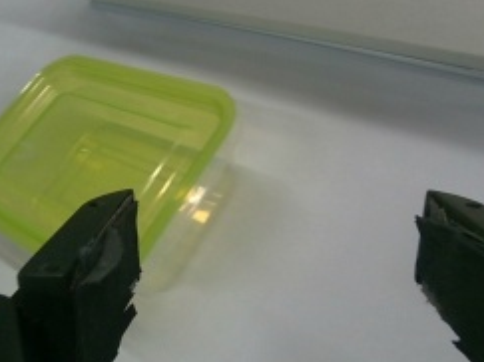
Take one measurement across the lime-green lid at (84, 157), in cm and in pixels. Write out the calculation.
True span ≈ 11.1 cm
Edges: (28, 247), (141, 69)
Span in pixels = sqrt((141 - 28)^2 + (247 - 69)^2) = 211 px
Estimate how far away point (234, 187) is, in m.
0.24
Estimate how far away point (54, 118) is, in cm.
26.7
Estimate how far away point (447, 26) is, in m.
0.24
